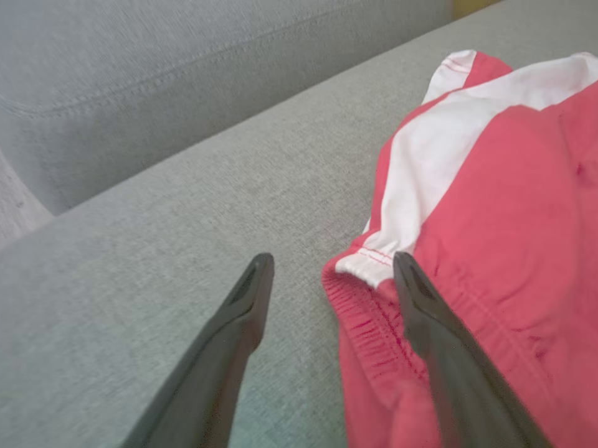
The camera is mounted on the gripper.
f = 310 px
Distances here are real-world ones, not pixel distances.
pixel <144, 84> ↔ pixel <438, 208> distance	10.8 inches.
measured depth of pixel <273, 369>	5.0 inches.
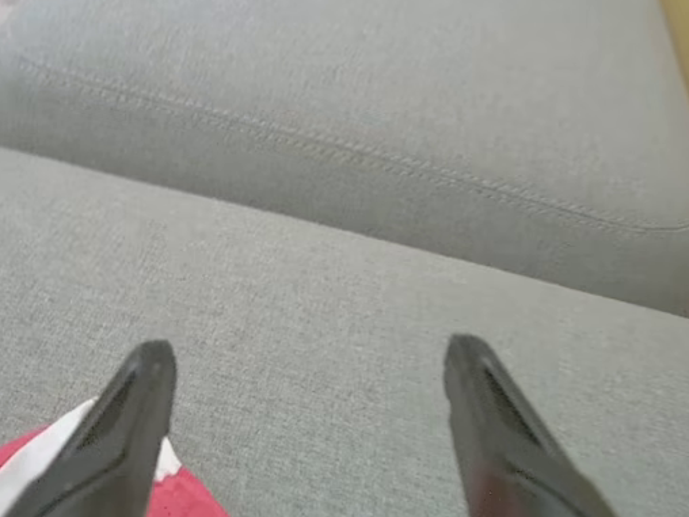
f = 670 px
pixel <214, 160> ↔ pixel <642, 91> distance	13.8 inches.
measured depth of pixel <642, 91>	22.1 inches.
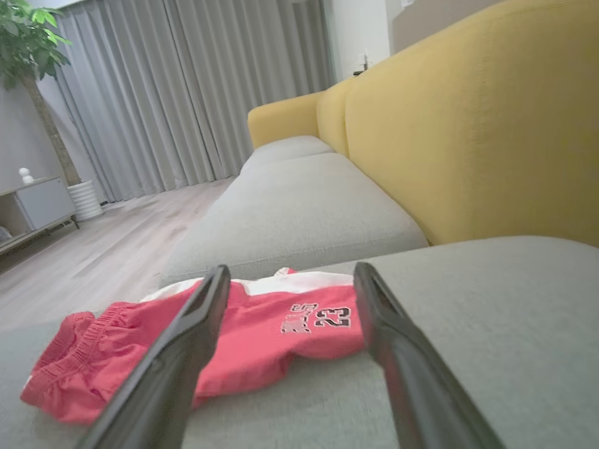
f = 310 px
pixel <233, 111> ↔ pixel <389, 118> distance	116.7 inches.
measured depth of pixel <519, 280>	12.9 inches.
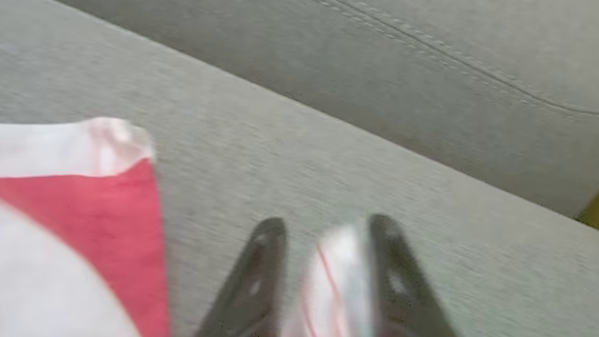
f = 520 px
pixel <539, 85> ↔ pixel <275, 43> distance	6.3 inches.
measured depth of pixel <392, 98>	12.2 inches.
